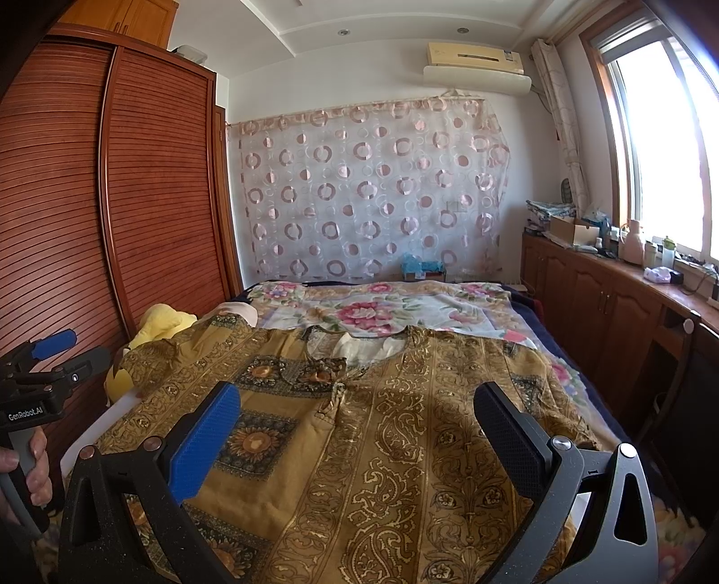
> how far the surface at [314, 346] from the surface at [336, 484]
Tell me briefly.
About 27.4cm apart.
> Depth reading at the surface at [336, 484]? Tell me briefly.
It's 21.7cm away.
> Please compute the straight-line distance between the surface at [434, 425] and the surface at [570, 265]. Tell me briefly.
Around 158.8cm.
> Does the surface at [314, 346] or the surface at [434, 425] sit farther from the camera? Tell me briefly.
Farther: the surface at [314, 346]
